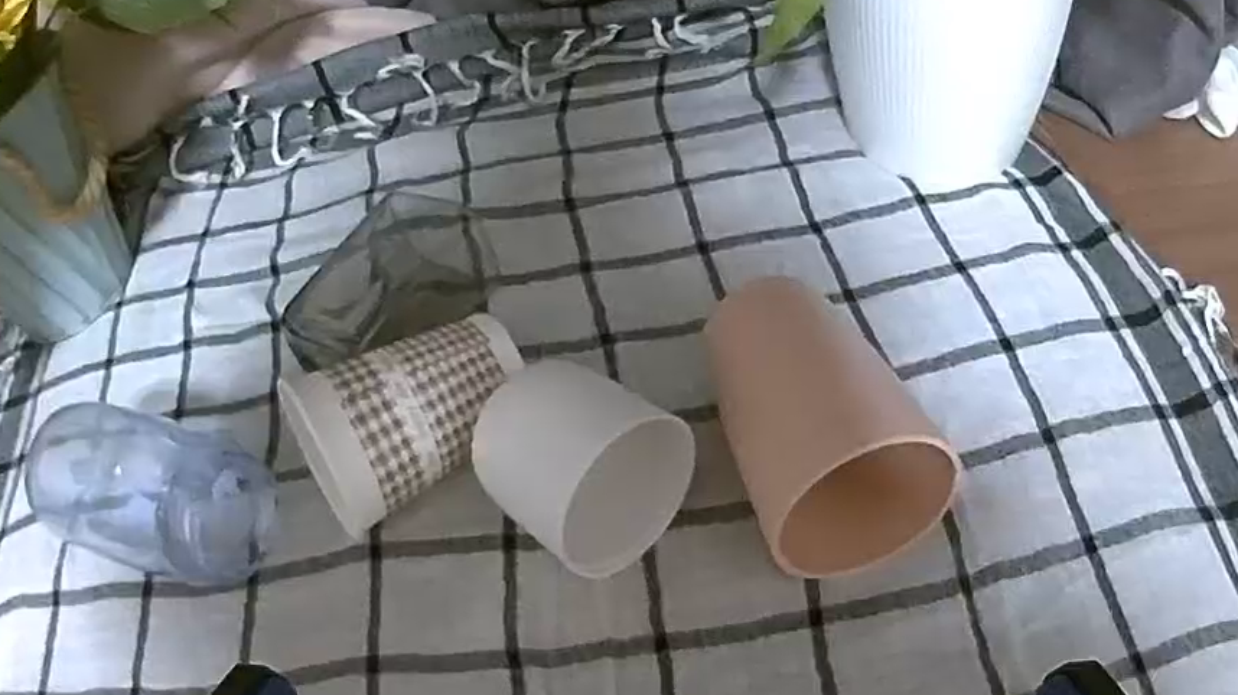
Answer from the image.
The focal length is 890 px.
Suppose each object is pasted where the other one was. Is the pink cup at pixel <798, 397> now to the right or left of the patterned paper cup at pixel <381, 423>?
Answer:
left
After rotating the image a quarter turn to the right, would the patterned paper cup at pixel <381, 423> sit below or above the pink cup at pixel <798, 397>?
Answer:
above
